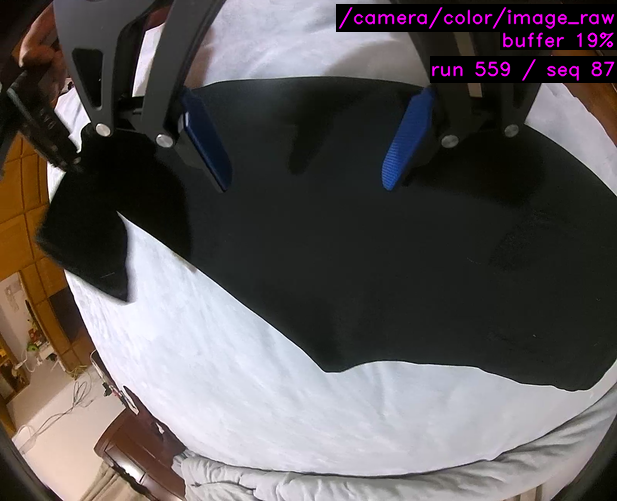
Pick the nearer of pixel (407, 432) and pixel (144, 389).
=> pixel (407, 432)
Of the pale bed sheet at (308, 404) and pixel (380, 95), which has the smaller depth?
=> pixel (380, 95)
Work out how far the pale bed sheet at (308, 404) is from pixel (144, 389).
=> 73.2 cm
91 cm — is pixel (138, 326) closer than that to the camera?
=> yes
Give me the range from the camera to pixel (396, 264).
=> 14.7 cm
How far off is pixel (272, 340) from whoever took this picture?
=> 24.3 cm
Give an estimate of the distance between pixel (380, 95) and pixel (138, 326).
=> 54.3 cm
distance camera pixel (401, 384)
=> 20.4 cm
